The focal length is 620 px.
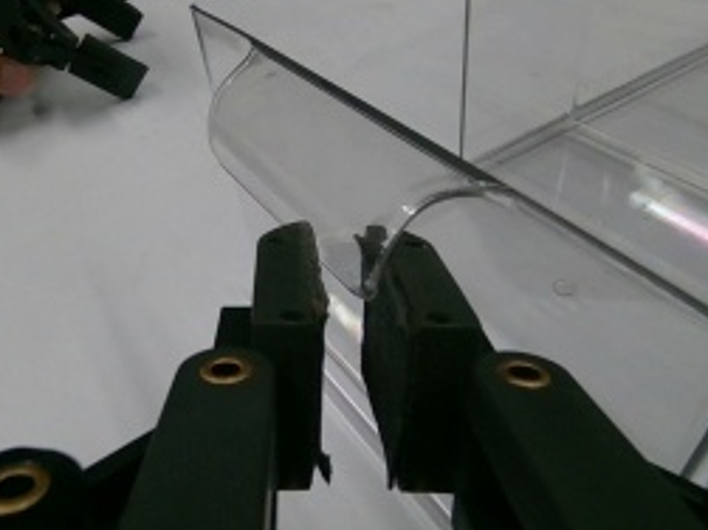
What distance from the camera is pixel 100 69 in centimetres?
33.1

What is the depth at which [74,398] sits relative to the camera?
0.658 feet

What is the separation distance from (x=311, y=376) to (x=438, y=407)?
0.056 ft

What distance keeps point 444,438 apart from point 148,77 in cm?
35.6

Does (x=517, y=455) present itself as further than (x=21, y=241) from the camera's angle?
No

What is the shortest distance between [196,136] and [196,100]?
4.2 cm

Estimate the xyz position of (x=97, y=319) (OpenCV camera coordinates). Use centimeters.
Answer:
(-9.8, 2.1, 22.6)

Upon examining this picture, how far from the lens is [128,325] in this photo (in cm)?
22.3

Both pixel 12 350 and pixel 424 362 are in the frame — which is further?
pixel 12 350

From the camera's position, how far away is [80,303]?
23.3cm

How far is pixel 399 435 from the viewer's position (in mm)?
83

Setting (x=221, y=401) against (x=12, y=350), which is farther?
(x=12, y=350)

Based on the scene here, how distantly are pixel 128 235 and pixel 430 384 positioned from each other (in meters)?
0.21

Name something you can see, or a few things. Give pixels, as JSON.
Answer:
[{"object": "drawer", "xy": [540, 201]}]

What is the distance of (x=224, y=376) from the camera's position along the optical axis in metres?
0.07

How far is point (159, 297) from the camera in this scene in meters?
0.23

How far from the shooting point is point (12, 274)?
0.815 feet

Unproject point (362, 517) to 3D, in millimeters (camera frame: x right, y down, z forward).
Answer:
(2, 68, 167)
